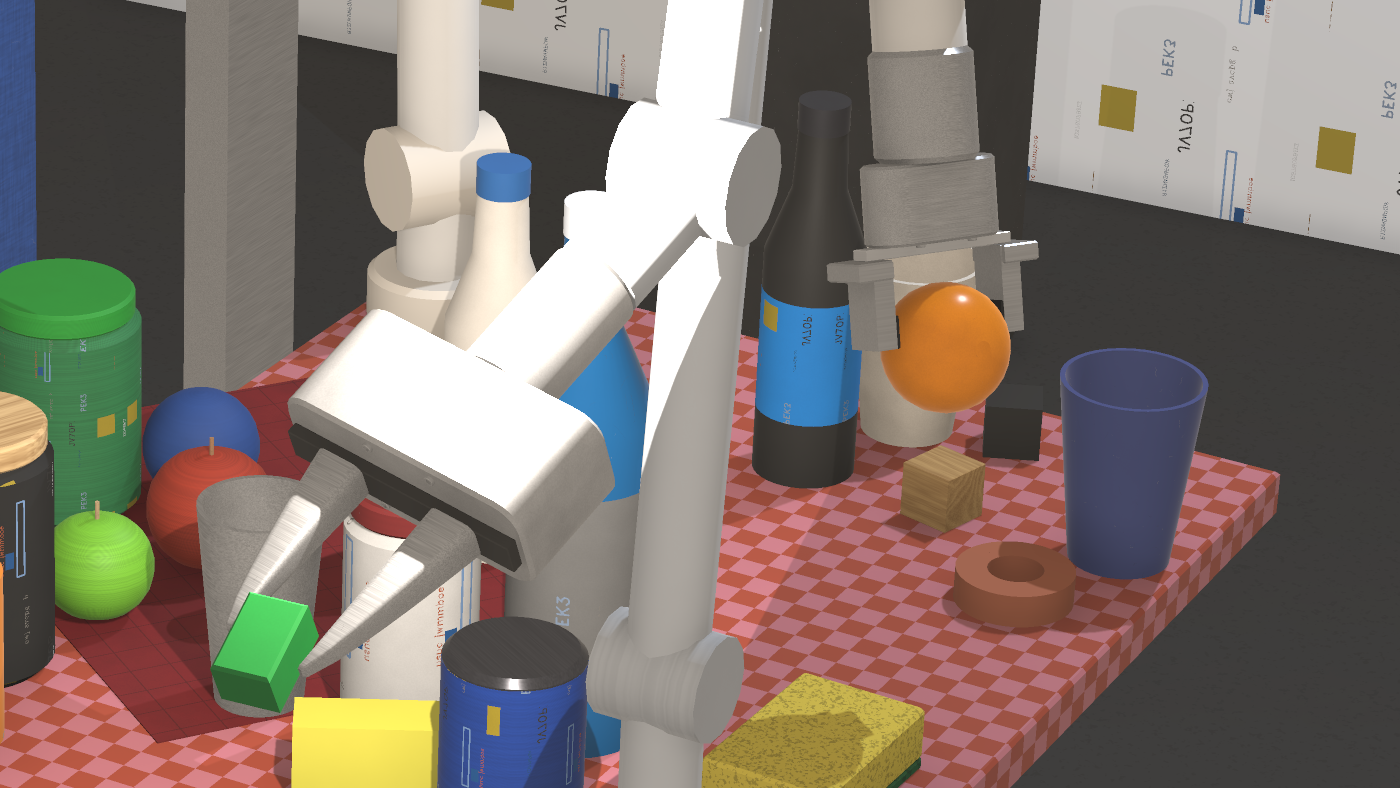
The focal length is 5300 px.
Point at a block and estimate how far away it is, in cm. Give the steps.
Location: (364, 743)
Endpoints: (292, 742), (437, 744)
Size in the image = √((437 - 292)² + (744 - 742)²) = 145 px
Real size ≈ 7.4 cm
Distance = focal length · real size / size in the image = 5300 · 7.4 / 145 = 270.5 cm
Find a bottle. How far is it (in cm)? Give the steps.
Location: (809, 313)
Endpoints: (802, 487), (824, 91)
Size in the image = √((824 - 802)² + (487 - 91)²) = 397 px
Real size ≈ 23.6 cm
Distance = focal length · real size / size in the image = 5300 · 23.6 / 397 = 315.1 cm
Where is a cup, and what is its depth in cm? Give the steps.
Location: (1127, 456)
Endpoints: (1134, 349), (1134, 578)
Size in the image = 578 - 349 = 229 px
Real size ≈ 13.1 cm
Distance = focal length · real size / size in the image = 5300 · 13.1 / 229 = 303.2 cm
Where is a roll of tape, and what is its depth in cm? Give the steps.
Location: (1014, 584)
Endpoints: (954, 579), (1074, 588)
Size in the image = √((1074 - 954)² + (588 - 579)²) = 120 px
Real size ≈ 6.7 cm
Distance = focal length · real size / size in the image = 5300 · 6.7 / 120 = 295.9 cm
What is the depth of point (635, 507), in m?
2.726
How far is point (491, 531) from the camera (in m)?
2.205
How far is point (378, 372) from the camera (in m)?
2.242
